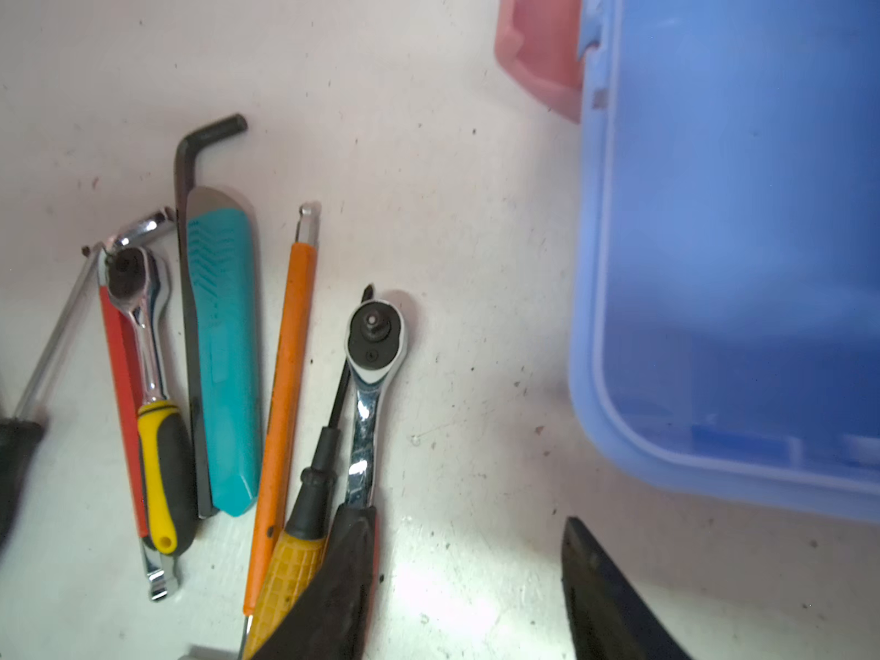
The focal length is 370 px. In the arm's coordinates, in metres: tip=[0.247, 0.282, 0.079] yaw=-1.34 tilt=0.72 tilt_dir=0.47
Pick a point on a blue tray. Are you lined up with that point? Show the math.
Blue tray: at (790, 369)
Spot straight below the gripper: (486, 491)
Offset right in the picture ≈ 0.120 m
Offset up in the picture ≈ 0.046 m
Picture right, in the arm's axes = (cos(yaw), sin(yaw)) = (cos(-1.34), sin(-1.34)) = (0.229, -0.973)
Picture up, in the arm's axes = (-sin(yaw), cos(yaw)) = (0.973, 0.229)
Move = offset right × picture right + offset up × picture up = 0.120 × (0.229, -0.973) + 0.046 × (0.973, 0.229) = (0.072, -0.106) m
New position = tip + move = (0.247, 0.282) + (0.072, -0.106) = (0.319, 0.176) m
Length of the move = √(0.072² + (-0.106)²) = 0.128 m
Lined up (within 0.02 m)? 0.128 ≥ 0.02, so no
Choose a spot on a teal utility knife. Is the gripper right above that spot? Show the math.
Teal utility knife: at (218, 223)
Spot straight below the gripper: (486, 491)
Offset right in the picture ≈ -0.134 m
Offset up in the picture ≈ 0.121 m
Picture right, in the arm's axes = (cos(yaw), sin(yaw)) = (cos(-1.34), sin(-1.34)) = (0.229, -0.973)
Picture up, in the arm's axes = (-sin(yaw), cos(yaw)) = (0.973, 0.229)
Move = offset right × picture right + offset up × picture up = -0.134 × (0.229, -0.973) + 0.121 × (0.973, 0.229) = (0.087, 0.158) m
New position = tip + move = (0.247, 0.282) + (0.087, 0.158) = (0.334, 0.440) m
Length of the move = √(0.087² + 0.158²) = 0.180 m
Lined up (within 0.02 m)? 0.180 ≥ 0.02, so no
